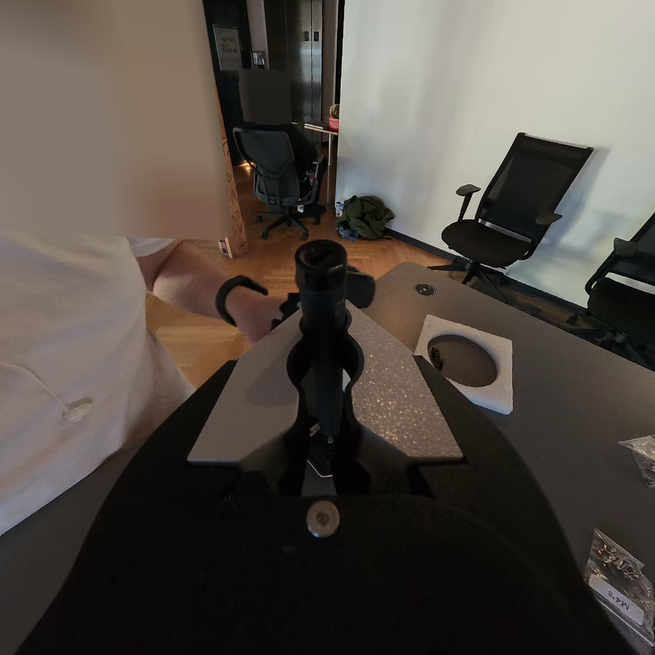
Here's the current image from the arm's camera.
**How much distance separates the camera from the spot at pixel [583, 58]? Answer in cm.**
Relative to the camera, the spot at pixel [583, 58] sits at a depth of 149 centimetres.

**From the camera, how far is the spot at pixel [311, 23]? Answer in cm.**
The spot at pixel [311, 23] lies at roughly 418 centimetres from the camera.

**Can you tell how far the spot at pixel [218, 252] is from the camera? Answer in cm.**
The spot at pixel [218, 252] appears at a camera distance of 254 centimetres.

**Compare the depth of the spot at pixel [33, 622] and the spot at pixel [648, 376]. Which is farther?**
Of the spot at pixel [33, 622] and the spot at pixel [648, 376], the one farther from the camera is the spot at pixel [648, 376].

